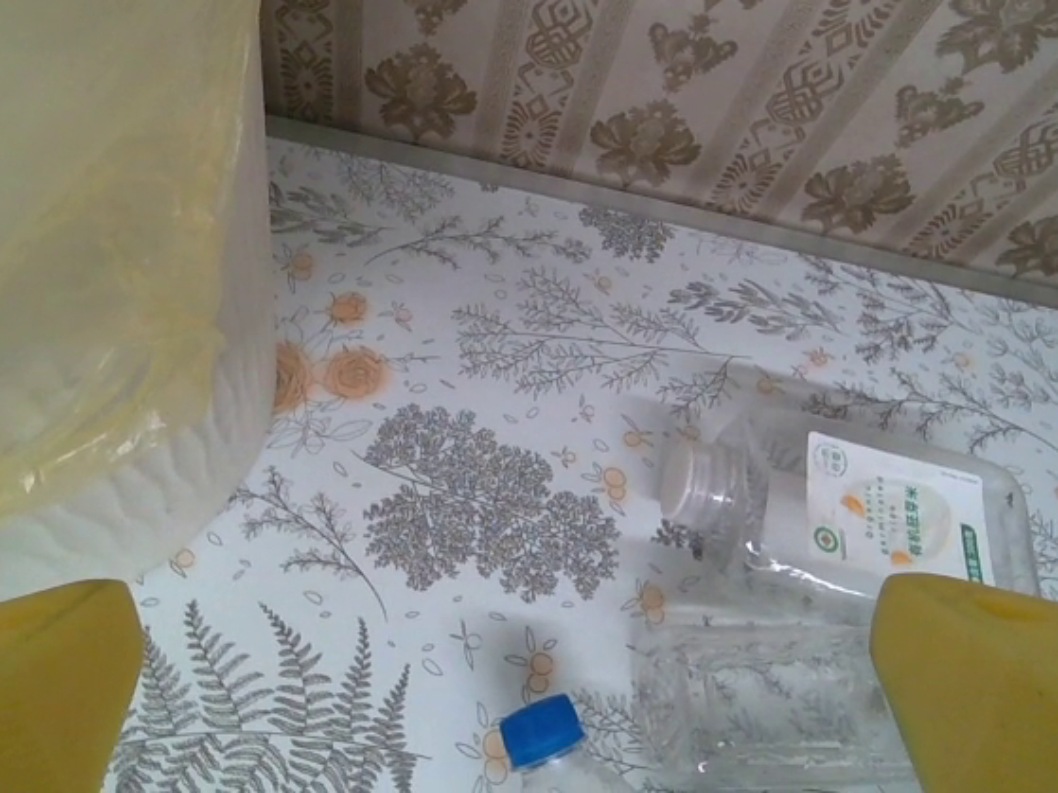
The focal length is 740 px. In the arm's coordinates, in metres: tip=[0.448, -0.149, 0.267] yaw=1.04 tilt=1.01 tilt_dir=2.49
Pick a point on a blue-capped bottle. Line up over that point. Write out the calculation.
Blue-capped bottle: at (546, 737)
Going straight down, the gripper lands at: (391, 730)
Gap right in the picture ~ 0.055 m
Gap up in the picture ~ -0.004 m
Picture right, in the arm's axes = (cos(yaw), sin(yaw)) = (cos(1.04), sin(1.04)) = (0.506, 0.862)
Picture up, in the arm's axes = (-sin(yaw), cos(yaw)) = (-0.862, 0.506)
Move = gap right * picture right + gap up * picture up = 0.055 * (0.506, 0.862) + (-0.004) * (-0.862, 0.506) = (0.031, 0.045) m
Goal = tip + move = (0.448, -0.149) + (0.031, 0.045) = (0.479, -0.104) m
Distance to move = sqrt(0.031**2 + 0.045**2) = 0.055 m
Lined up before moving (within 0.02 m)? 0.055 >= 0.02, so no
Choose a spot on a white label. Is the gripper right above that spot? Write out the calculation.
White label: at (886, 511)
Going straight down, the gripper lands at: (391, 730)
Gap right in the picture ~ 0.213 m
Gap up in the picture ~ 0.086 m
Picture right, in the arm's axes = (cos(yaw), sin(yaw)) = (cos(1.04), sin(1.04)) = (0.506, 0.862)
Picture up, in the arm's axes = (-sin(yaw), cos(yaw)) = (-0.862, 0.506)
Move = gap right * picture right + gap up * picture up = 0.213 * (0.506, 0.862) + 0.086 * (-0.862, 0.506) = (0.034, 0.227) m
Goal = tip + move = (0.448, -0.149) + (0.034, 0.227) = (0.482, 0.078) m
Distance to move = sqrt(0.034**2 + 0.227**2) = 0.230 m
Lined up (within 0.02 m)? 0.230 >= 0.02, so no
